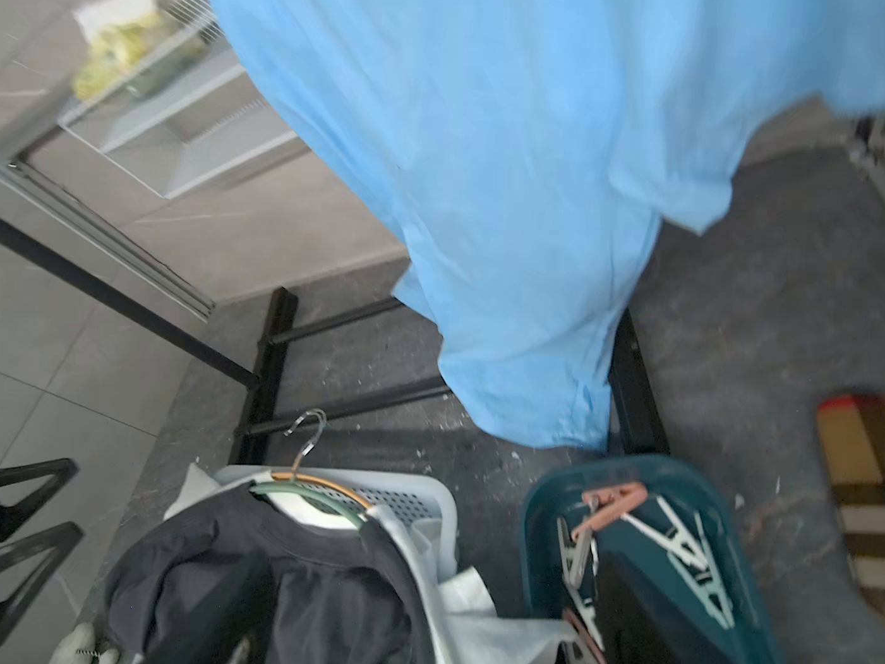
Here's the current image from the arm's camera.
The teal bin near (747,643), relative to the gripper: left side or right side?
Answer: right
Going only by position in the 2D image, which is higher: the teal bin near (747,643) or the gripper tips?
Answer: the gripper tips
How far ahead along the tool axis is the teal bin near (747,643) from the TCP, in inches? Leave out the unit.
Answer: 4.9
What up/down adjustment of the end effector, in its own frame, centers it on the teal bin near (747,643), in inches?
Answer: down 9.9
